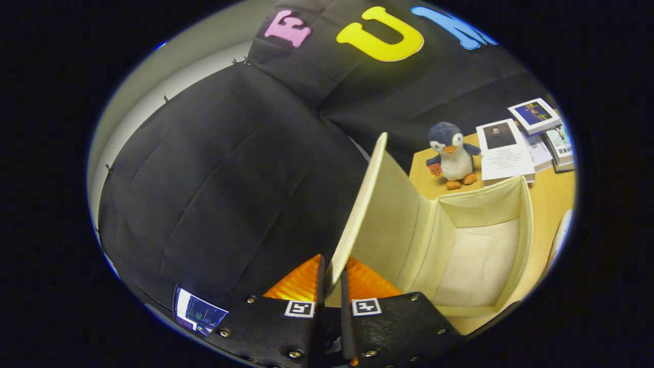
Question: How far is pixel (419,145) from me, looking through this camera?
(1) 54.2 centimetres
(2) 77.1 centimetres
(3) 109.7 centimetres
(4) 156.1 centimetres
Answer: (2)

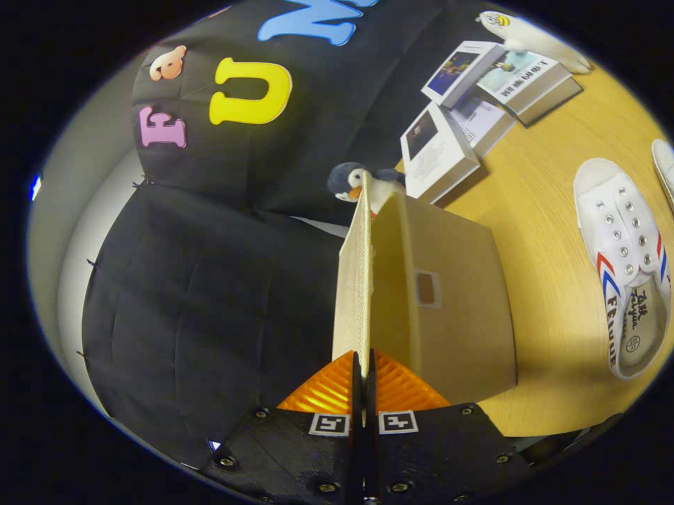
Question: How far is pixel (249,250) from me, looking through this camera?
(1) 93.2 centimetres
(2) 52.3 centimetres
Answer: (1)

